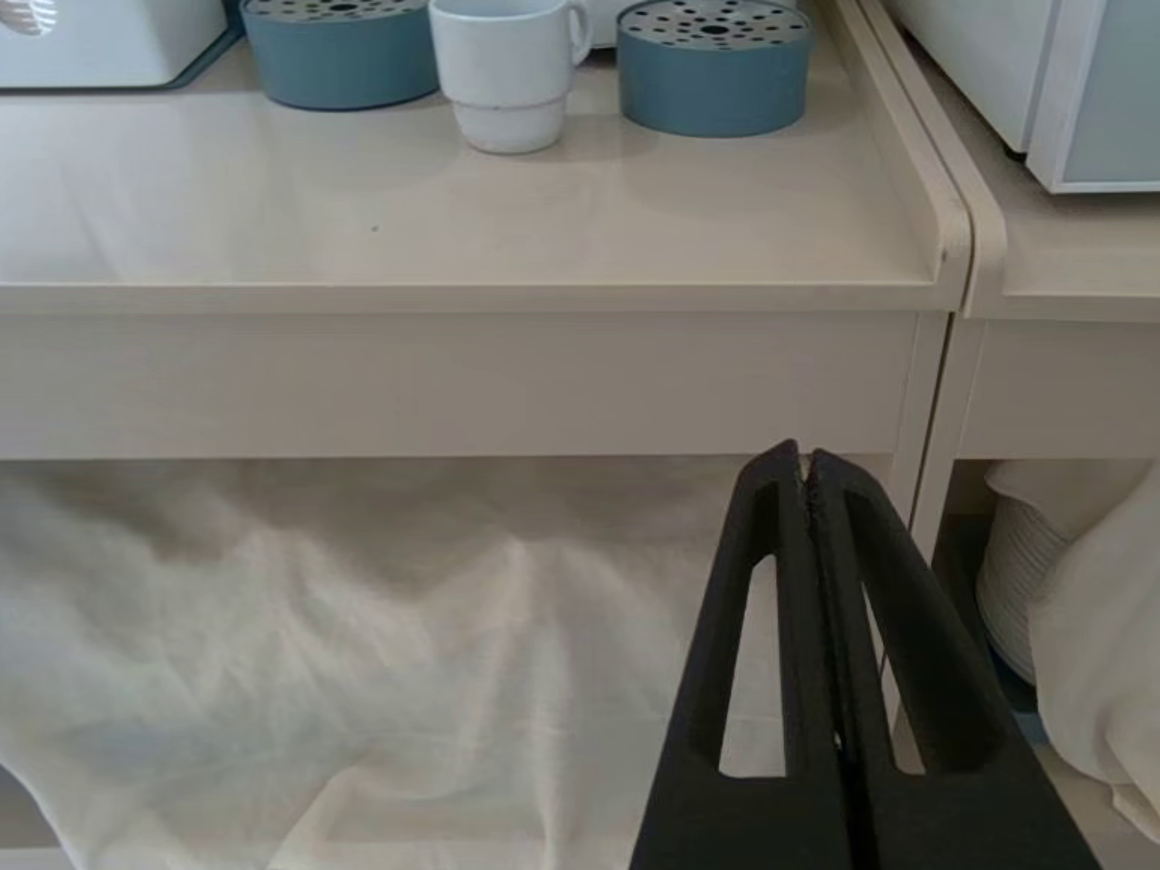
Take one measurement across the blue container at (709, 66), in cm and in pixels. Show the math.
True size: about 11.0 cm
Opposite edges: (619, 66), (807, 66)
Size in pixels = 807 - 619 = 188 px
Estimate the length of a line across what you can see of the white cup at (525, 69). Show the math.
True size: about 7.1 cm
Opposite edges: (438, 69), (573, 69)
Size in pixels = 573 - 438 = 135 px
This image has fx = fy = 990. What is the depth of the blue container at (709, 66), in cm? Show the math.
Distance from the camera = focal length * true size / size in pixels = 990 * 11.0 / 188 = 57.9 cm
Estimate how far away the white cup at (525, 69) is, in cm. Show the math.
Distance from the camera = focal length * true size / size in pixels = 990 * 7.1 / 135 = 52.1 cm
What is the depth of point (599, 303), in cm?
44.9
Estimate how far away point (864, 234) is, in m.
0.48
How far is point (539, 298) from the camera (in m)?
0.45
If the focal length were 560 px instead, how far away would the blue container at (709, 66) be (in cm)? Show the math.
Distance from the camera = focal length * true size / size in pixels = 560 * 11.0 / 188 = 32.8 cm
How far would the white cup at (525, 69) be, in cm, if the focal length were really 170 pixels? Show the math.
Distance from the camera = focal length * true size / size in pixels = 170 * 7.1 / 135 = 8.9 cm
